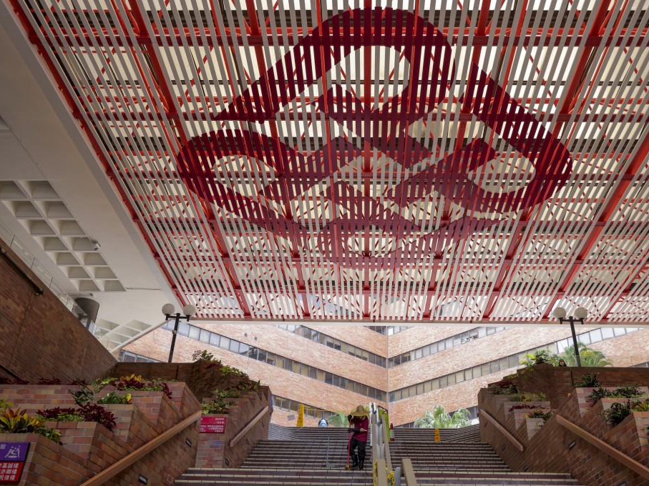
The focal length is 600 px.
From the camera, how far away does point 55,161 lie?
38.2 feet

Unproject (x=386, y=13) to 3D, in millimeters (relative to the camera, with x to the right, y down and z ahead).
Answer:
(807, -3014, 7882)

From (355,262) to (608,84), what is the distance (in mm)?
6502

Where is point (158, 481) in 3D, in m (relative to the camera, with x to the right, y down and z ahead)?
(-1.89, 2.71, 6.86)

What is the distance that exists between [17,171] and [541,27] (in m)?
9.95

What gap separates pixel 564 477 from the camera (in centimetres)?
761

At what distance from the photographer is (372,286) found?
1469cm

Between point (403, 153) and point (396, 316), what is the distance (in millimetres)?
7525

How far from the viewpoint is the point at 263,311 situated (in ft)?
53.9

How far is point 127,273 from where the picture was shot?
15871mm

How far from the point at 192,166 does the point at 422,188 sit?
4.15 metres

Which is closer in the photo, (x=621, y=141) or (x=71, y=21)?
(x=71, y=21)

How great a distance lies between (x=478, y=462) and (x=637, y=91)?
6.43 meters

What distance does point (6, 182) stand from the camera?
1311cm

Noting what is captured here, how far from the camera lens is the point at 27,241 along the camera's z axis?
1476cm

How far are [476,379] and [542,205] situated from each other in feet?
80.0

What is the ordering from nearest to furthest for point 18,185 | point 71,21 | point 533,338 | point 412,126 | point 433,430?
1. point 71,21
2. point 412,126
3. point 18,185
4. point 433,430
5. point 533,338

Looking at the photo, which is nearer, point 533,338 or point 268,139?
point 268,139

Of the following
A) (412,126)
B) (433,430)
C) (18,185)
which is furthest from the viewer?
(433,430)

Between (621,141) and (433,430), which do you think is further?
(433,430)

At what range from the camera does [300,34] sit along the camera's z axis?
8.23m

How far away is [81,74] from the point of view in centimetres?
917

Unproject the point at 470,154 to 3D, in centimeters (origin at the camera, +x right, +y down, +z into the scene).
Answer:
(245, -149, 1008)
